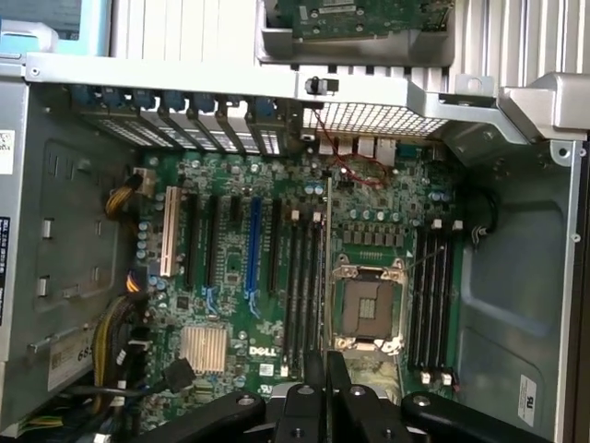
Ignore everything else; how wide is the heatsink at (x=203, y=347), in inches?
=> Measured across, the heatsink at (x=203, y=347) comes to 1.7 inches.
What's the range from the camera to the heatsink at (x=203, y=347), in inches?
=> Along the camera's viewing axis, the heatsink at (x=203, y=347) is 13.9 inches out.
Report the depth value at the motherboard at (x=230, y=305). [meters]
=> Measured from the camera, the motherboard at (x=230, y=305) is 0.360 meters away.
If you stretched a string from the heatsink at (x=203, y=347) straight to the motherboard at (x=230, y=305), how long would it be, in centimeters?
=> From the heatsink at (x=203, y=347) to the motherboard at (x=230, y=305) it is 4.8 centimeters.
